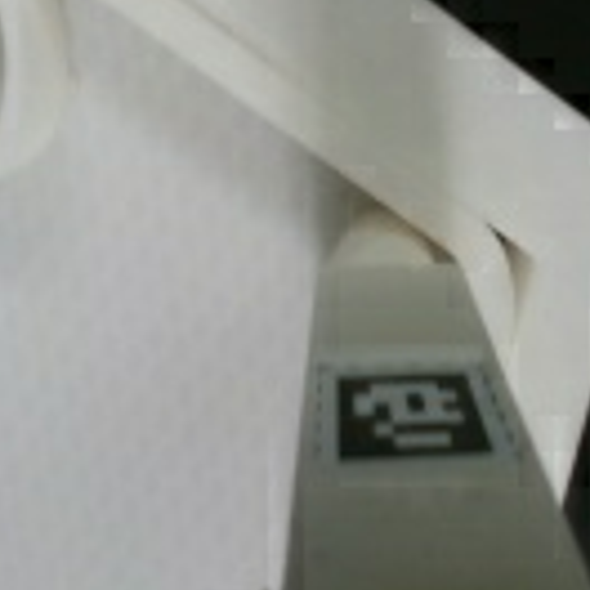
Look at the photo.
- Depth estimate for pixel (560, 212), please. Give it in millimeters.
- 153mm
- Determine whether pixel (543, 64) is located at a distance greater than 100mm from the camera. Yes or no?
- yes
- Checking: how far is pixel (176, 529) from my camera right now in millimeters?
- 196mm
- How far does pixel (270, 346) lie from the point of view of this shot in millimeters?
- 188mm
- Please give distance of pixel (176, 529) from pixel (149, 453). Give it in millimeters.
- 14mm
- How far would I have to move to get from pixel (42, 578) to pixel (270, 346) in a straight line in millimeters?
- 72mm
